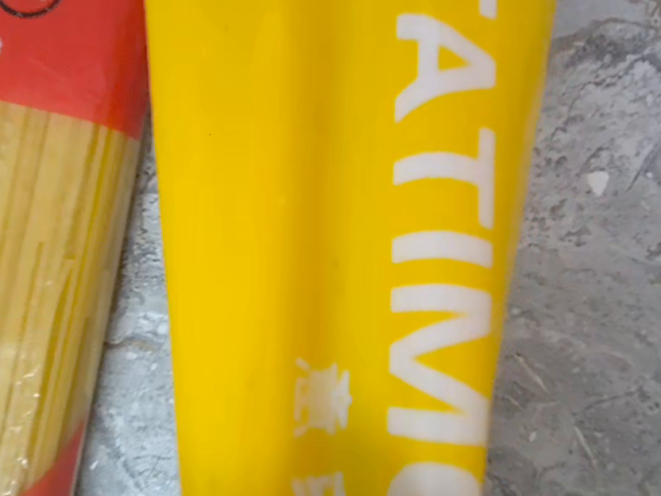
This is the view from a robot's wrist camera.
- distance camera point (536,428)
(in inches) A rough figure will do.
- 5 inches
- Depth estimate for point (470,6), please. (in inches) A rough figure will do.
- 4 inches
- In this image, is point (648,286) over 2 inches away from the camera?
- yep
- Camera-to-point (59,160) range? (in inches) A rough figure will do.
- 6 inches
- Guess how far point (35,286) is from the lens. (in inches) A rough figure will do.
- 5 inches
